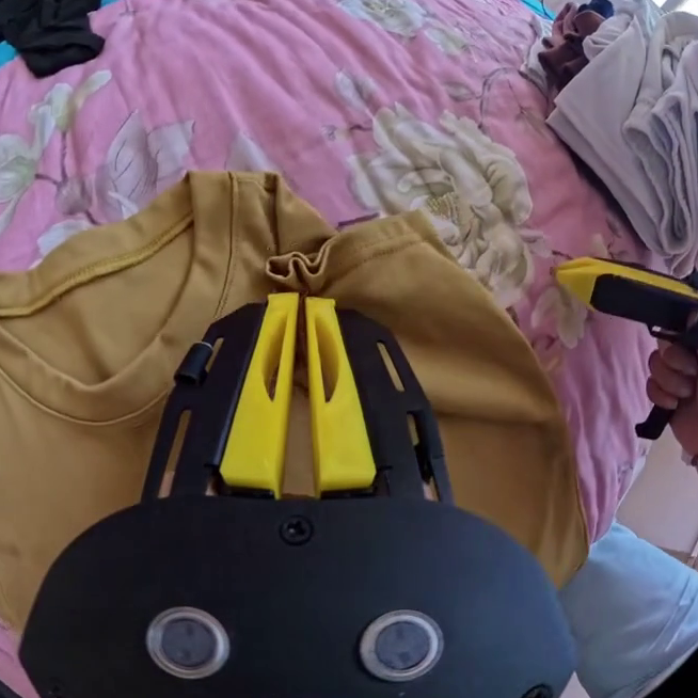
Relative to the camera, the yellow shirt at [113, 369] sits at a depth of 0.14 m.
The pink flowery blanket at [240, 59] appears at a camera distance of 0.16 m.
The Euclidean distance from the spot at pixel [51, 258] to the yellow shirt at [113, 369] measures 0.09 m.
The distance from the spot at pixel [178, 42] to the spot at pixel [67, 236] is 0.21 m.
In the comparison between the spot at pixel [67, 236] and the spot at pixel [443, 184], the closer to the camera is the spot at pixel [67, 236].
